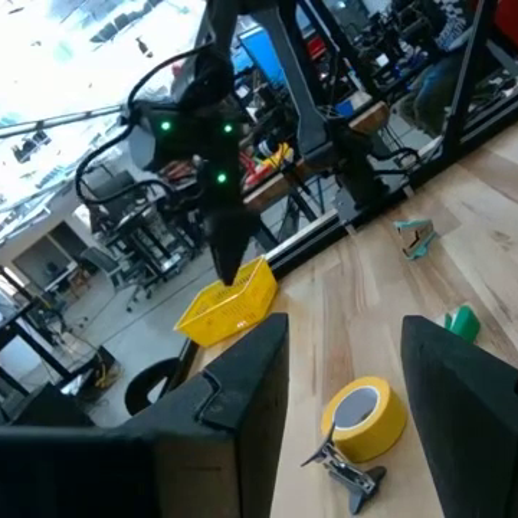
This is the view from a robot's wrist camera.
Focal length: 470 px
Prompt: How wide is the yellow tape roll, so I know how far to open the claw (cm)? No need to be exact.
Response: Approx. 6 cm.

